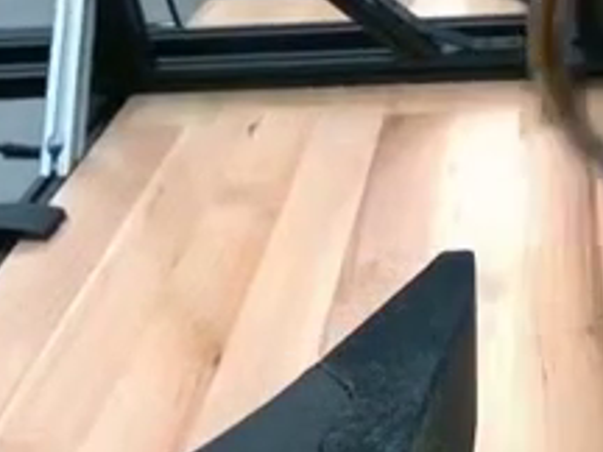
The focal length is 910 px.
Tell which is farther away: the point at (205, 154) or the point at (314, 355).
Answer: point at (205, 154)
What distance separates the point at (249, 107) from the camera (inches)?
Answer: 26.1
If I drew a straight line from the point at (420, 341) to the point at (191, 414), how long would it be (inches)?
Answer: 14.2
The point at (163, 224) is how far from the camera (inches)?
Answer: 22.1
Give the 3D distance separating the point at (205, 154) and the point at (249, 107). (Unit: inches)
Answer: 2.4
